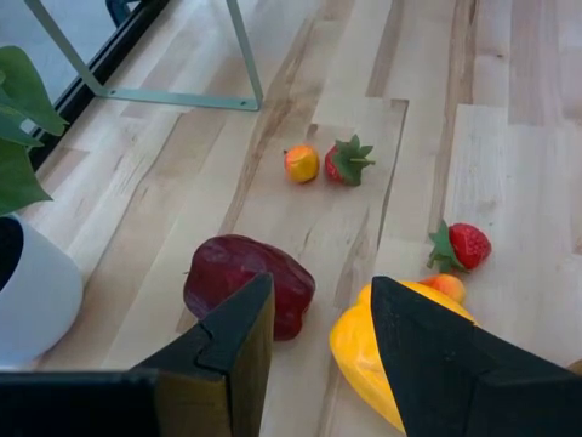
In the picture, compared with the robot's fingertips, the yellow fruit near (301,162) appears higher.
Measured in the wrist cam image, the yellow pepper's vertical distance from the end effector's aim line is 2.9 inches down.
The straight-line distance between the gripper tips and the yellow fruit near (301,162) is 8.9 inches.
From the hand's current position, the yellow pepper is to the right.
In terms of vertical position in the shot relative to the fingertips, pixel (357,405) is further down.
